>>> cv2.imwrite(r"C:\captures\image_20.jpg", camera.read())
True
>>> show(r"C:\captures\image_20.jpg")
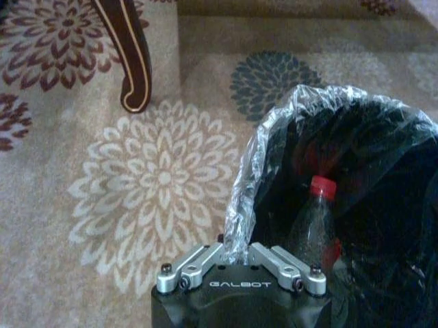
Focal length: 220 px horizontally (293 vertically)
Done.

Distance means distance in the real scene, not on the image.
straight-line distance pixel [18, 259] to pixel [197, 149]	16.7 inches.
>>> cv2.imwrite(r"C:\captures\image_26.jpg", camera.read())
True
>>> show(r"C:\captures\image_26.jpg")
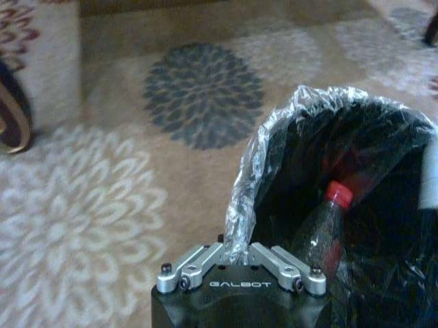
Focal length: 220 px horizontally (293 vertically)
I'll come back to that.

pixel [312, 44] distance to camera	33.1 inches.
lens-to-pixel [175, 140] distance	22.8 inches.
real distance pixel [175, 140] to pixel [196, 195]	5.3 inches.
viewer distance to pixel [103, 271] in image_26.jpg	16.7 inches.
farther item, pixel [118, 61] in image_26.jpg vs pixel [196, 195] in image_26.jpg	Pixel [118, 61] in image_26.jpg.
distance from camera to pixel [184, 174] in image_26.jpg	21.2 inches.
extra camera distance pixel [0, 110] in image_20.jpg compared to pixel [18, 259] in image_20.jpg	6.4 inches.
